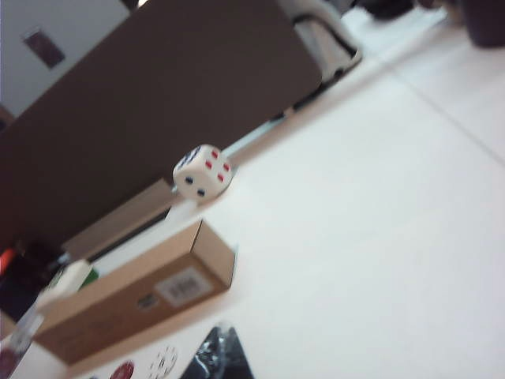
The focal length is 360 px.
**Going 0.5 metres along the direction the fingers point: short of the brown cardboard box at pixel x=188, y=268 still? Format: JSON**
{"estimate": false}

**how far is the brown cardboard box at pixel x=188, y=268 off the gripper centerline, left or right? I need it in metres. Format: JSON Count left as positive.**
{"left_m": 0.071}

